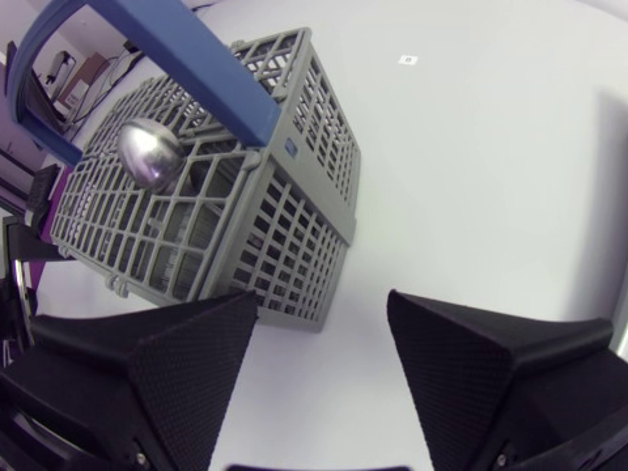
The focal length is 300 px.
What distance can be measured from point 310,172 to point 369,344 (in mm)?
113

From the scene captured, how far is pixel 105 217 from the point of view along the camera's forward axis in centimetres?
14.2

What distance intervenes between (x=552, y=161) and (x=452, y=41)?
6.79 inches

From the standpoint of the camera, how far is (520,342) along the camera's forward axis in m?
0.046

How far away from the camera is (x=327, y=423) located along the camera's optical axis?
168 mm

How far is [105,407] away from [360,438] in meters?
0.172

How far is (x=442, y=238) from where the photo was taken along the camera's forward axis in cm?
18.2

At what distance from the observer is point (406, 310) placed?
95mm

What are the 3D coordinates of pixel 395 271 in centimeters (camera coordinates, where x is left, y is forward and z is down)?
(-5.3, 18.8, 2.4)

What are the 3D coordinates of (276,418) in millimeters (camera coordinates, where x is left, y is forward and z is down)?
(27, 181, 129)

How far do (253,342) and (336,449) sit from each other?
99 millimetres

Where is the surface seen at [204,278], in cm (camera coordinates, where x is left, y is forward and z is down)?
(3.8, 9.8, 1.5)

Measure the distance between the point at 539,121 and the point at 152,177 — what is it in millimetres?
270

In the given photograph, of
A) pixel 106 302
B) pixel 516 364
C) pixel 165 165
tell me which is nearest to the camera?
pixel 516 364

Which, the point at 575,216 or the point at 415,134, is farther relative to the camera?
the point at 415,134

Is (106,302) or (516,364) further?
(106,302)

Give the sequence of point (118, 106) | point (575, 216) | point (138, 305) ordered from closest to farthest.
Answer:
point (575, 216) → point (118, 106) → point (138, 305)

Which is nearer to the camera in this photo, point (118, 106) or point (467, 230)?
point (467, 230)

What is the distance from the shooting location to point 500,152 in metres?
0.184

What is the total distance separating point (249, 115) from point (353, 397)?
168 mm

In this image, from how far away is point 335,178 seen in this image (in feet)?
0.571

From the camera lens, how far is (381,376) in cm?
16.7

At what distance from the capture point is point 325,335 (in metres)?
0.191
